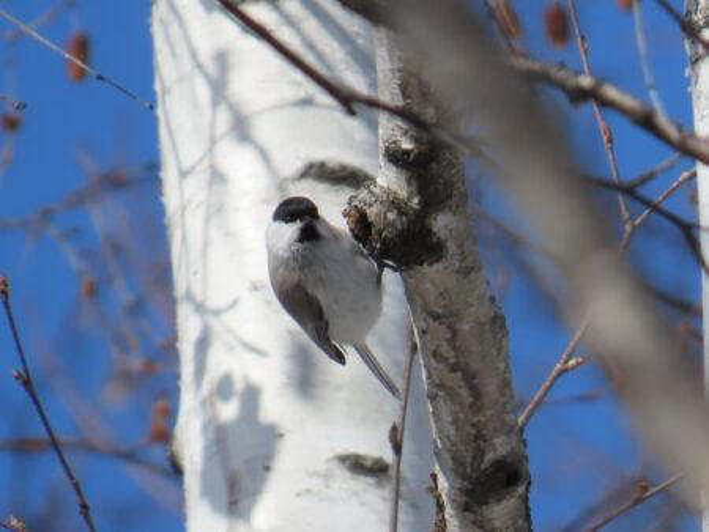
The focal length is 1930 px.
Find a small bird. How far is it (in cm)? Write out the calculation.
Location: (325, 282)
Opposite edges: (281, 202), (396, 397)
Size in pixels = √((396 - 281)² + (397 - 202)²) = 226 px
Physical size ≈ 10.3 cm
Distance = focal length · physical size / size in pixels = 1930 · 10.3 / 226 = 88.0 cm
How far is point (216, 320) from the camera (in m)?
0.755
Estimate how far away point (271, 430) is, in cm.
71.7
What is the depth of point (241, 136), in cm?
79.1
